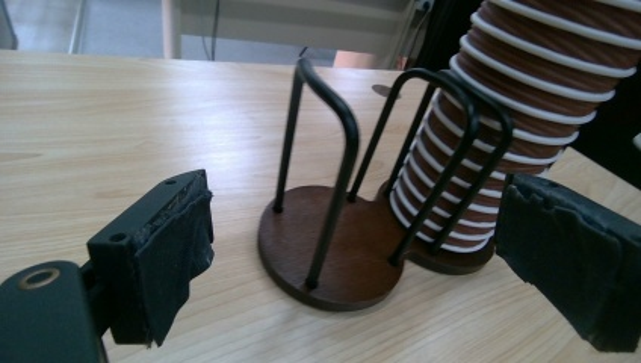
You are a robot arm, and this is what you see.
[request] Looking at this photo, what's the depth of the surface at (x=120, y=112)?
1. 18 cm
2. 11 cm
3. 53 cm
4. 31 cm
[reply] 4
[request] What's the camera's distance to the surface at (x=381, y=62)?
1. 320 cm
2. 191 cm
3. 114 cm
[reply] 2
[request] From where this photo was taken, how far away is the surface at (x=380, y=43)?
1. 178 cm
2. 126 cm
[reply] 1
[request] Tell me the distance from the camera to the surface at (x=265, y=322).
1. 41 cm
2. 19 cm
[reply] 2
[request] Say whether the surface at (x=422, y=56) is located less than 100 cm from the camera that shot this.
1. No
2. Yes
[reply] 1
[request] Which is closer to where the photo was taken from, the surface at (x=105, y=93) or the surface at (x=411, y=214)?
1. the surface at (x=411, y=214)
2. the surface at (x=105, y=93)
[reply] 1
